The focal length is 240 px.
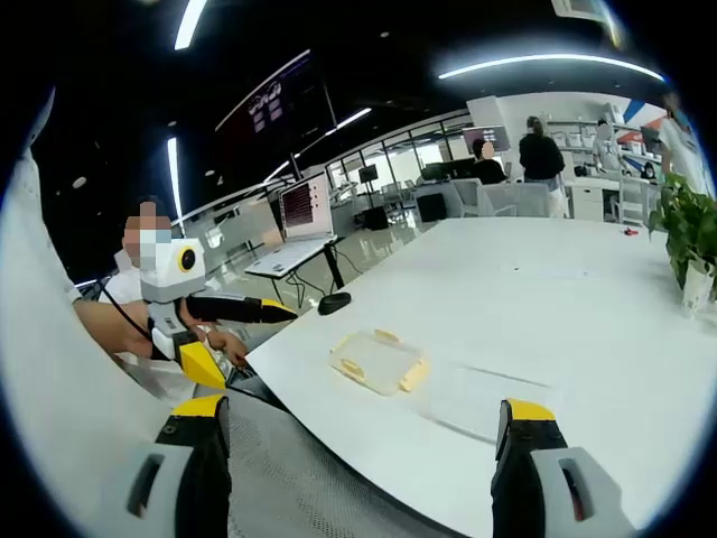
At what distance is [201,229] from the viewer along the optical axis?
4.140 m

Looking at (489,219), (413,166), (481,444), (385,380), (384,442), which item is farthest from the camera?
(413,166)

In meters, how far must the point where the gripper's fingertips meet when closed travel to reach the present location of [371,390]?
0.257

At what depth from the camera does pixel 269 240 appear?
4985 mm

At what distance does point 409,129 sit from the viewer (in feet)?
14.558

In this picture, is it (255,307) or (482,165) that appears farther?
(482,165)

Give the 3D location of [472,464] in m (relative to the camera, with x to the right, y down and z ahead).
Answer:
(0.130, 0.208, 0.192)

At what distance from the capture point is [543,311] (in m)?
0.367

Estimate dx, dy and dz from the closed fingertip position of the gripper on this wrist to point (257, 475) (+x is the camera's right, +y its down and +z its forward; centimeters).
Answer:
(-12.0, 14.5, 4.3)

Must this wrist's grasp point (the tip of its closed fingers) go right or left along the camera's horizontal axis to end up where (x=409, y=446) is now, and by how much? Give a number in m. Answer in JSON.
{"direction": "right", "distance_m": 0.052}

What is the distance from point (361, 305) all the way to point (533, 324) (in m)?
0.422

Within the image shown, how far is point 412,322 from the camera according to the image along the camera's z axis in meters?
0.492

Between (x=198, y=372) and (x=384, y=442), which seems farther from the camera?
(x=384, y=442)

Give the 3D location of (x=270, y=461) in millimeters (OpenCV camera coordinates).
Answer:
(-103, 203, 203)

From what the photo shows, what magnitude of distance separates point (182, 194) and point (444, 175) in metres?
5.202

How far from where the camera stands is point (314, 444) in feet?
0.976

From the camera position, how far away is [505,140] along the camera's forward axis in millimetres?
2116

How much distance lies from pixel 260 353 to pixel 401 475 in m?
0.459

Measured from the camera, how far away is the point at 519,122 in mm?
2964

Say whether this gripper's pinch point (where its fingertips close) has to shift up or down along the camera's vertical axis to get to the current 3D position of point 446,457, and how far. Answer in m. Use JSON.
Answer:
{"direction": "down", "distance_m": 0.152}

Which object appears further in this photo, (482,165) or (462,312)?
(482,165)

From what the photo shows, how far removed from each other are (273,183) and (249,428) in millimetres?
5572

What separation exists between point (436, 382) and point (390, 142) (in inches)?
223.74

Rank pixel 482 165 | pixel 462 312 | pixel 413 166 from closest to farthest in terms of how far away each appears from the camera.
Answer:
pixel 462 312, pixel 482 165, pixel 413 166

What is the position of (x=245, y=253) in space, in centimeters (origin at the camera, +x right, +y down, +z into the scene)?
(-250.3, -69.1, 473.0)

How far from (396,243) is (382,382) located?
3.221m

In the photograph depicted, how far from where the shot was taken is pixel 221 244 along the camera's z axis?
4.433m
